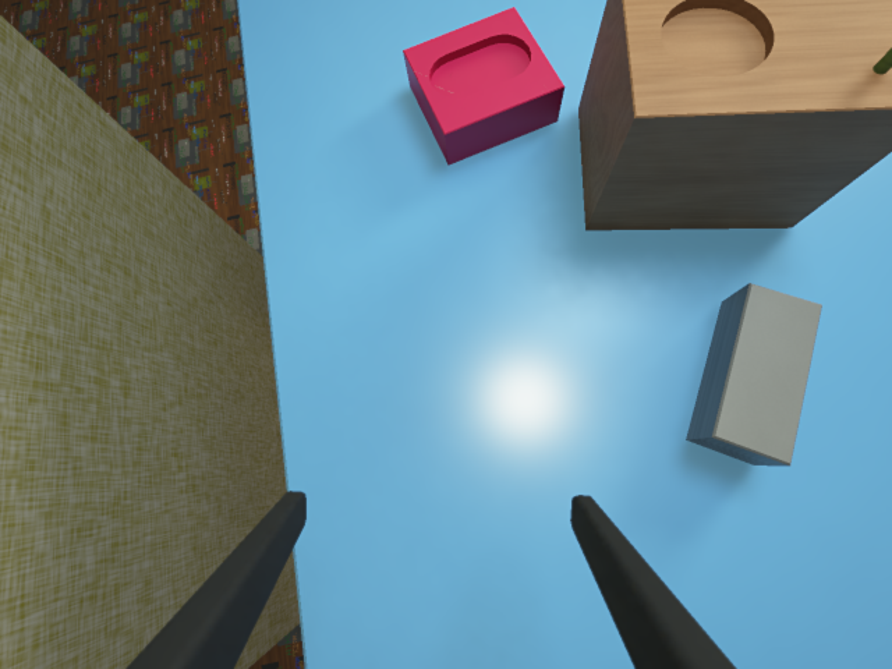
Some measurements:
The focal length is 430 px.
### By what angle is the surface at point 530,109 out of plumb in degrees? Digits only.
1

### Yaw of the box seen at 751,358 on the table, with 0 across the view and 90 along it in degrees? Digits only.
68

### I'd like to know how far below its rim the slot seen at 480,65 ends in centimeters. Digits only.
0.5

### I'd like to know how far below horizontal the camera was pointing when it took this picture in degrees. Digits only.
73

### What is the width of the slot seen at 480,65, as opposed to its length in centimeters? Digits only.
3.0

